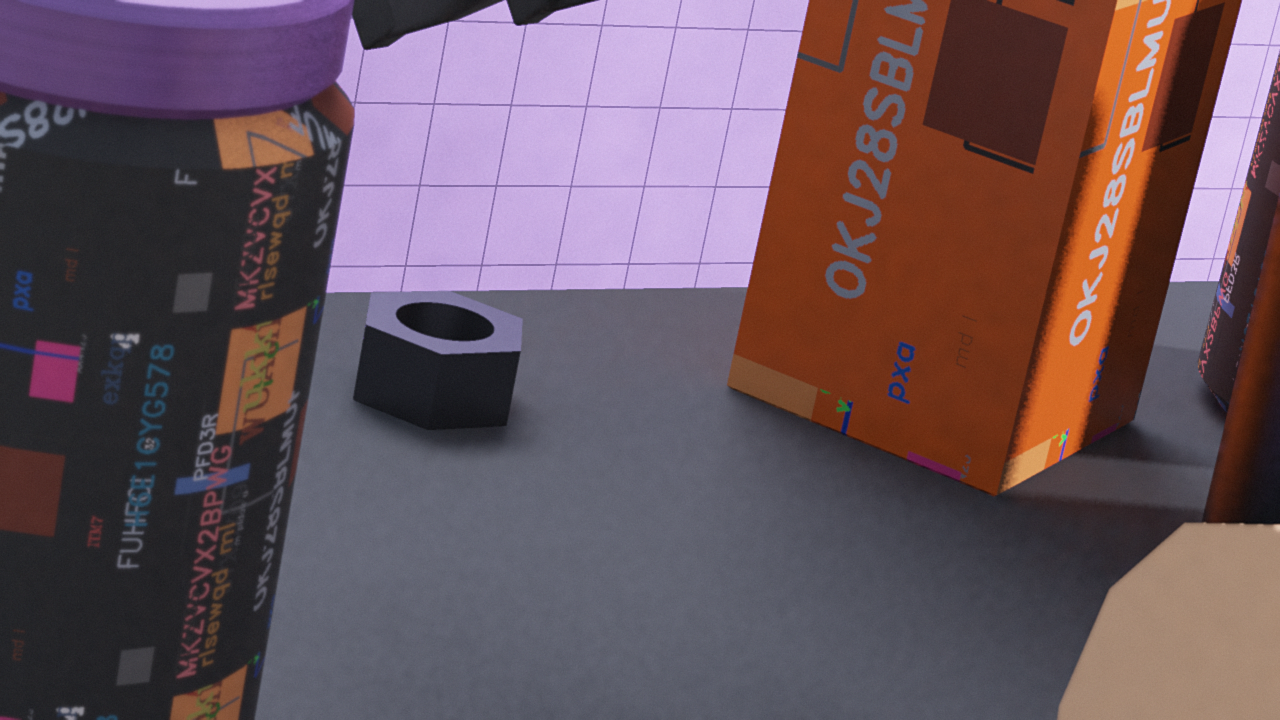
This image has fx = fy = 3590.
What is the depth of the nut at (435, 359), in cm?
73.6
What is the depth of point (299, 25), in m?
0.464
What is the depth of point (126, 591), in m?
0.480
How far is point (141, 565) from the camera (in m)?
0.479
